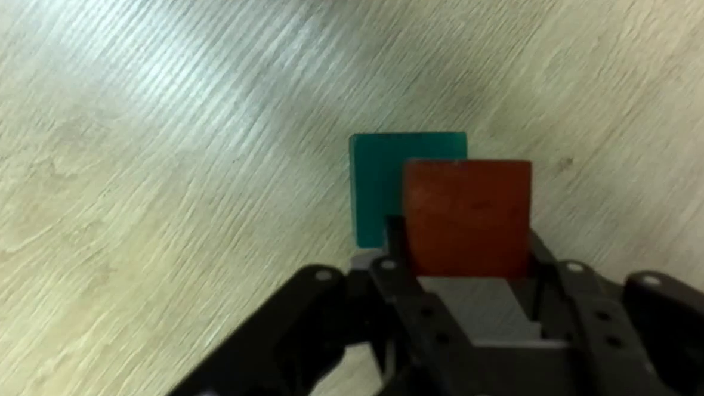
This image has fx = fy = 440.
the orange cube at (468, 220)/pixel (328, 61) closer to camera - The orange cube at (468, 220)
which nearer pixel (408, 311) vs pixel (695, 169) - Pixel (408, 311)
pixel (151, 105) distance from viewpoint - 23.2 centimetres
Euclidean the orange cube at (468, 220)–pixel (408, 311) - 5.8 centimetres
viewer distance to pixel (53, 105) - 22.9 centimetres
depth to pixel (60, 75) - 22.8 centimetres
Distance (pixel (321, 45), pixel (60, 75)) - 13.3 centimetres
